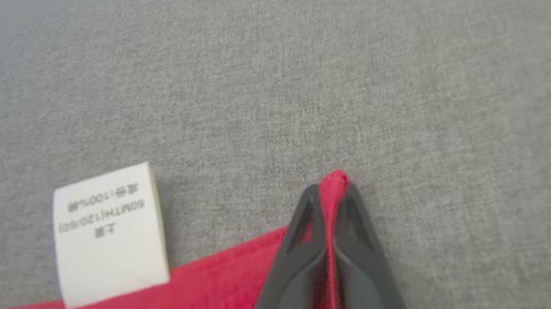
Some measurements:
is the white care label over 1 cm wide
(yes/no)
yes
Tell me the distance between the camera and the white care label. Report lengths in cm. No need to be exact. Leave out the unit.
9
